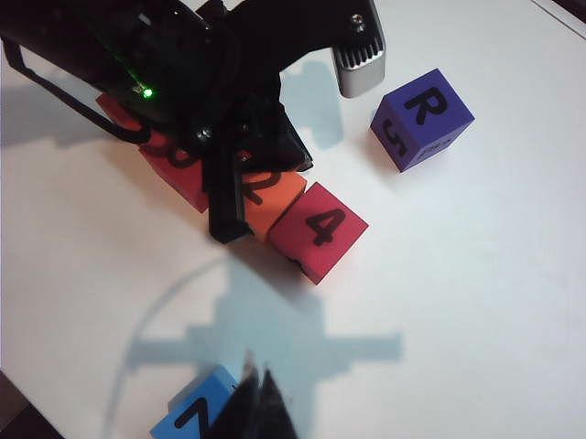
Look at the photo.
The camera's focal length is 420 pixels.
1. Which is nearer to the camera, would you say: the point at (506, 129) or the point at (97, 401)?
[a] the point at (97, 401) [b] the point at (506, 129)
[a]
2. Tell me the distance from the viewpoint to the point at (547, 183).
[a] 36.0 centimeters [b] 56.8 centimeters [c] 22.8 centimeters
[a]
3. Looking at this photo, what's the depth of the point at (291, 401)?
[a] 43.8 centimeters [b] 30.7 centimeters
[b]
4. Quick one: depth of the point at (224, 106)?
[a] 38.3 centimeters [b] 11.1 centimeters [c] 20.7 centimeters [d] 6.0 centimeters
[c]
